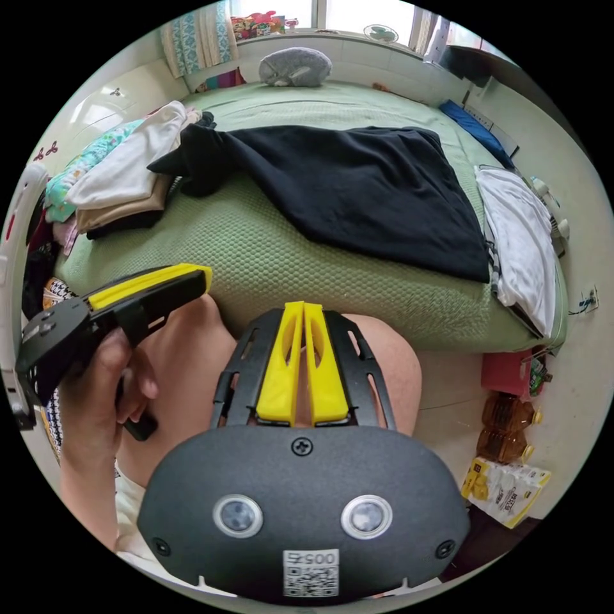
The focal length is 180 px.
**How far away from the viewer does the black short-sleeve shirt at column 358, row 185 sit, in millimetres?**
about 195 mm

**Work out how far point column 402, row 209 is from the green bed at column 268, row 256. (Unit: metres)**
about 0.181 m

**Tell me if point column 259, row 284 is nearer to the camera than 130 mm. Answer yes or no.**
no

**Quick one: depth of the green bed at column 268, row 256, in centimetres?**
about 19.6 cm

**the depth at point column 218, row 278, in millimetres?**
about 201 mm

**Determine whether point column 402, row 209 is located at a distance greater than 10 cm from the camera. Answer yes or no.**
yes

